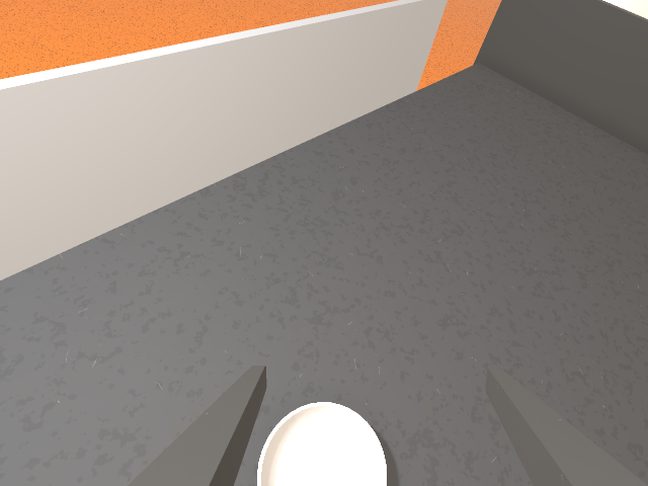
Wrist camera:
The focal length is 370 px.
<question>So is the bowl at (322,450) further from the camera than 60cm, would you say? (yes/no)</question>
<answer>no</answer>
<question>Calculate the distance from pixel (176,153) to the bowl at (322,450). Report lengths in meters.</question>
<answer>0.526</answer>
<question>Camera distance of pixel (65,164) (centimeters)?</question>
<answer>53.3</answer>
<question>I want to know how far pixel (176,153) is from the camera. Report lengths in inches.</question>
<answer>25.6</answer>
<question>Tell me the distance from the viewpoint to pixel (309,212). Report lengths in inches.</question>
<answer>20.4</answer>
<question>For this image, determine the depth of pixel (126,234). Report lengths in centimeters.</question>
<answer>45.7</answer>
